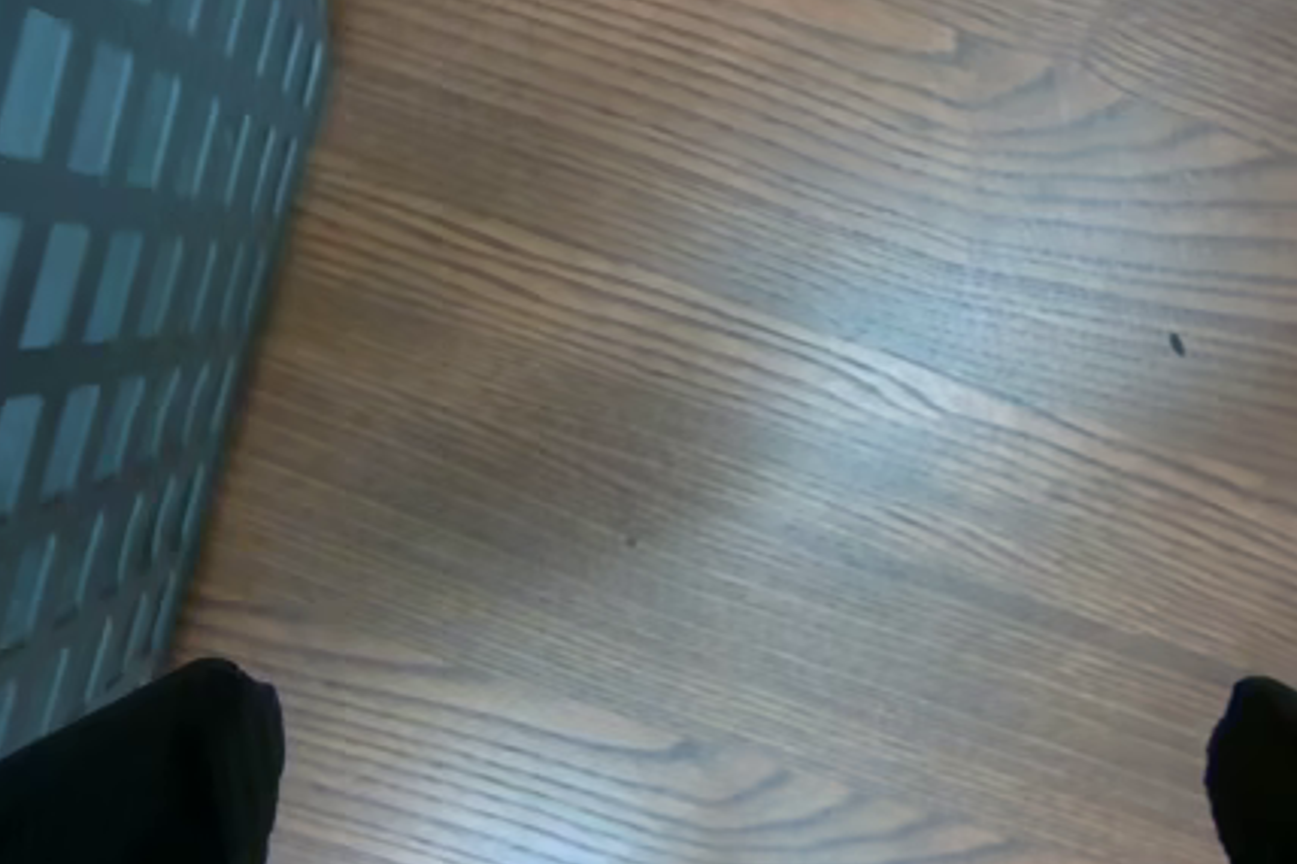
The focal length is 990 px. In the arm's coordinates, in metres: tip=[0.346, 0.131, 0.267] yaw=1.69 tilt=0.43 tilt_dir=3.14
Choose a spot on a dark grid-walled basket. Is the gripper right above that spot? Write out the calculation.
Dark grid-walled basket: at (50, 53)
Spot straight below the gripper: (692, 440)
Error right in the picture ≈ -0.123 m
Error up in the picture ≈ 0.090 m
Picture right, in the arm's axes = (cos(yaw), sin(yaw)) = (cos(1.69), sin(1.69)) = (-0.119, 0.993)
Picture up, in the arm's axes = (-sin(yaw), cos(yaw)) = (-0.993, -0.119)
Move = error right * picture right + error up * picture up = -0.123 * (-0.119, 0.993) + 0.090 * (-0.993, -0.119) = (-0.075, -0.133) m
Target = tip + move = (0.346, 0.131) + (-0.075, -0.133) = (0.271, -0.002) m
Distance to move = sqrt((-0.075)^2 + (-0.133)^2) = 0.153 m
Lined up (within 0.02 m)? 0.153 >= 0.02, so no
